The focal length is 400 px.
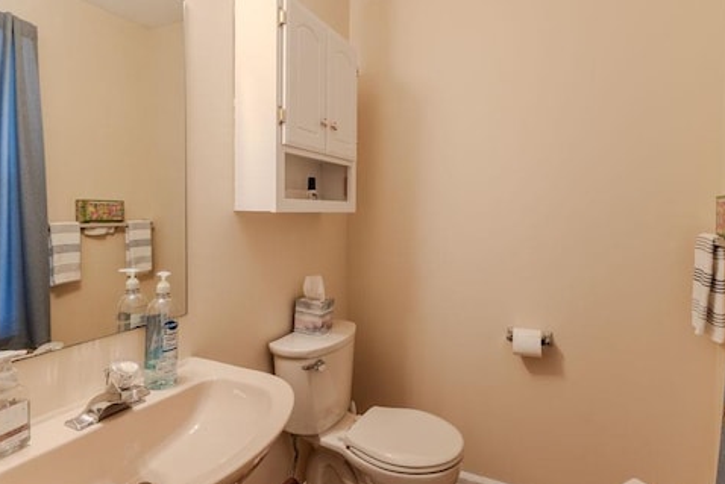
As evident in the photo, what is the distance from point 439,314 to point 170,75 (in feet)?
4.80

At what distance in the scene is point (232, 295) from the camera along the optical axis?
4.53 ft

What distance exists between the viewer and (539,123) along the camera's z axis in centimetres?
168

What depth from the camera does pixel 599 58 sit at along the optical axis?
1.57m

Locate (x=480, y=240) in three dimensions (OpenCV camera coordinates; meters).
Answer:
(0.54, -0.01, 1.83)

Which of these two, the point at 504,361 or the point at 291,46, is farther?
the point at 504,361

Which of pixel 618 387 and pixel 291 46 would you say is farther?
pixel 618 387

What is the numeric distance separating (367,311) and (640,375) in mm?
1193

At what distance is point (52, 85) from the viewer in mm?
876

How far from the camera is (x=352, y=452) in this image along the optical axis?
1451mm

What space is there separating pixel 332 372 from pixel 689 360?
1.35m

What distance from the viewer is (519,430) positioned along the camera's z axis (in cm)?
182

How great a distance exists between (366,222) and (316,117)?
29.1 inches

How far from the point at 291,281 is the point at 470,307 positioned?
820 millimetres

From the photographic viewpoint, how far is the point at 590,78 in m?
1.59

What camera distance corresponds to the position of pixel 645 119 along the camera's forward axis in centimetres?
152

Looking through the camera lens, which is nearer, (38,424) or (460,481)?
(38,424)

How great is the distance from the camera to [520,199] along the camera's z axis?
68.4 inches

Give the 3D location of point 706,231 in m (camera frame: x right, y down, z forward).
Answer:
(1.27, -0.04, 1.47)

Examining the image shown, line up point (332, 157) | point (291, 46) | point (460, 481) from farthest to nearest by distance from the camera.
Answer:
1. point (460, 481)
2. point (332, 157)
3. point (291, 46)

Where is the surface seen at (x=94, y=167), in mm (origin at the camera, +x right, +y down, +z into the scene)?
(-641, -181, 967)

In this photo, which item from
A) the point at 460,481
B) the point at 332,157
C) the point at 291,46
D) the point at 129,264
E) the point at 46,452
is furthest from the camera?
the point at 460,481

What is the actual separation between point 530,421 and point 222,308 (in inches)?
55.0
